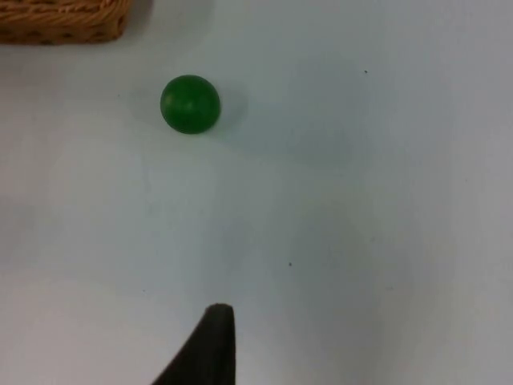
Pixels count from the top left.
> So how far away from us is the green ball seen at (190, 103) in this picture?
approx. 35.7cm
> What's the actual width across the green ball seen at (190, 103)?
approx. 4.5cm
